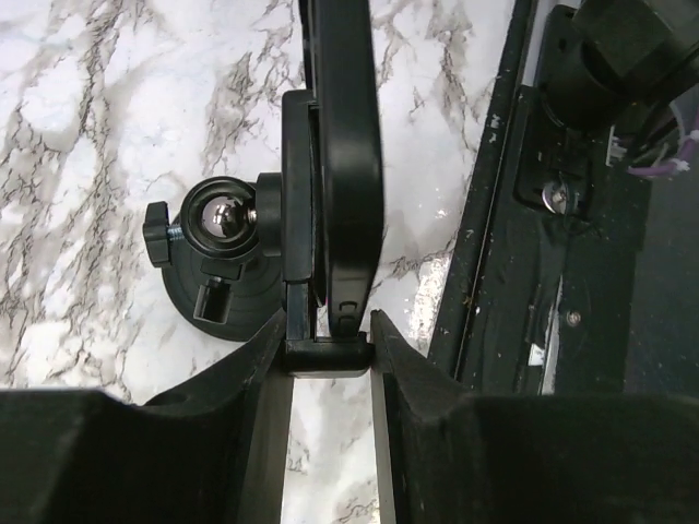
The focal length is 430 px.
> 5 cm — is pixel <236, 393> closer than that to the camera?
nope
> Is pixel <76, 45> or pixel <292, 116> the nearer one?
pixel <292, 116>
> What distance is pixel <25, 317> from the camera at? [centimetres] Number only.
29.3
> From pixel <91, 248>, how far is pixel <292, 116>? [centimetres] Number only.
25.0
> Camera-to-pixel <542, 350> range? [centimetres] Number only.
32.3
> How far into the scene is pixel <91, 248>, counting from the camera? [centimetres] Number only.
30.8
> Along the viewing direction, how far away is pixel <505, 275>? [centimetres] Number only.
33.5
